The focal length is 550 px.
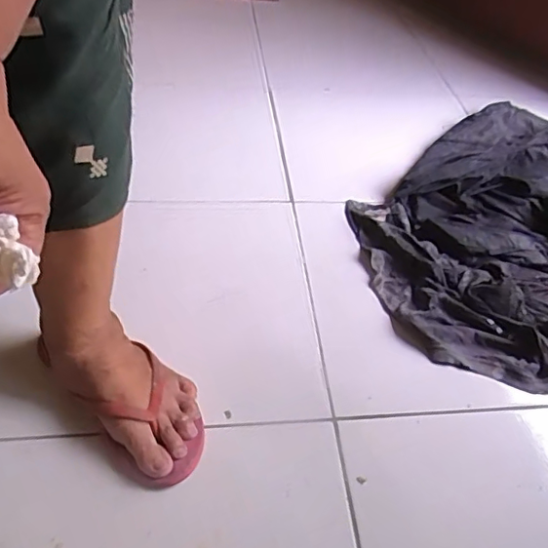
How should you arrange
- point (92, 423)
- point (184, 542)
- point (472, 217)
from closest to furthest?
point (184, 542), point (92, 423), point (472, 217)

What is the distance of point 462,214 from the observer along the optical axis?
32.29 inches

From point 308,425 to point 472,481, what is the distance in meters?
0.176

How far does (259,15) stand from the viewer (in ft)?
4.620

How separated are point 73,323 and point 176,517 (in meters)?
0.203

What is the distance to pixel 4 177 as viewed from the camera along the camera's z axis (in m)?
0.274

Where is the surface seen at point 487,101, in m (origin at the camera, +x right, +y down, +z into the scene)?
(0.496, -0.388, 1.301)

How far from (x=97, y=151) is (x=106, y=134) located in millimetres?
15

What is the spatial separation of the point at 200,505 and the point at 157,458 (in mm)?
60

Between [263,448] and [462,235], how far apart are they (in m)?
0.411

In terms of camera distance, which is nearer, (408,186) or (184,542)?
(184,542)

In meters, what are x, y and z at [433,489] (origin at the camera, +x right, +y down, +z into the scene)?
(0.160, 0.216, 0.520)

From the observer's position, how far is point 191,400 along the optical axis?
0.561 metres

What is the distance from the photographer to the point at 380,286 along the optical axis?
2.377ft

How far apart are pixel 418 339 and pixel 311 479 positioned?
0.227 meters

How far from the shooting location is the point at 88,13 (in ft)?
1.248

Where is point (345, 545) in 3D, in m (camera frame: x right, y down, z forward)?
(0.066, 0.250, 0.475)

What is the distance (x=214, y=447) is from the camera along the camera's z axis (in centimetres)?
54.3

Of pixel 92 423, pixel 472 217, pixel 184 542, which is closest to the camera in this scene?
pixel 184 542

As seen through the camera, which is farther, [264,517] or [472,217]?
[472,217]

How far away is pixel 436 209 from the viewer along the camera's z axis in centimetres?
83.8

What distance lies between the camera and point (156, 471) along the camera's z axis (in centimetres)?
50.5
